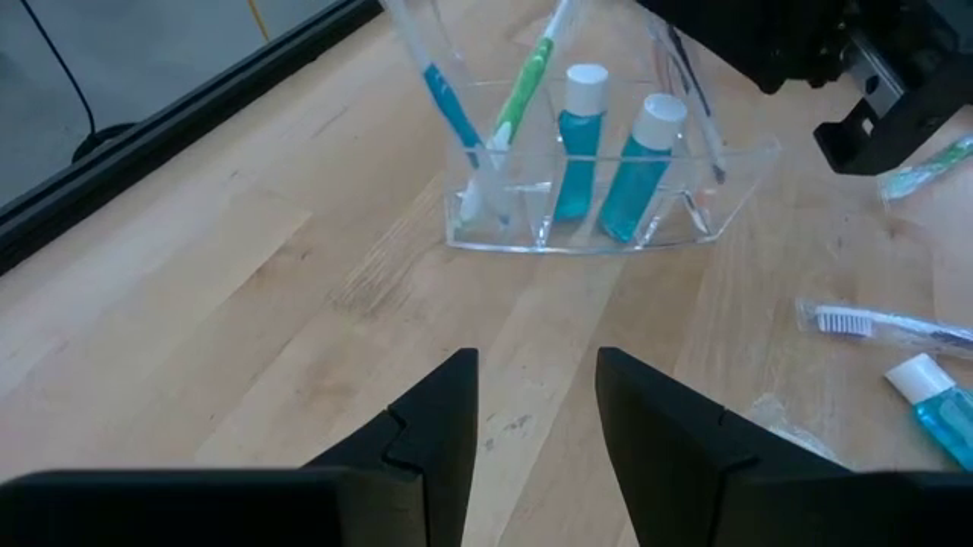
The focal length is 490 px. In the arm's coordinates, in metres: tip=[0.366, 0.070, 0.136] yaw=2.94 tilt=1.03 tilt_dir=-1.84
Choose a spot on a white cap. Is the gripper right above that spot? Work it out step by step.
White cap: at (920, 380)
Going straight down, the gripper lands at: (479, 517)
Error right in the image ≈ 0.233 m
Error up in the image ≈ 0.067 m
Image right, in the arm's axes = (cos(yaw), sin(yaw)) = (cos(2.94), sin(2.94)) = (-0.980, 0.200)
Image up, in the arm's axes = (-sin(yaw), cos(yaw)) = (-0.200, -0.980)
Move = error right · image right + error up · image up = 0.233 · (-0.980, 0.200) + 0.067 · (-0.200, -0.980) = (-0.242, -0.019) m
New position = tip + move = (0.366, 0.070) + (-0.242, -0.019) = (0.124, 0.051) m
Length of the move = √((-0.242)² + (-0.019)²) = 0.243 m
Lined up (within 0.02 m)? 0.243 ≥ 0.02, so no
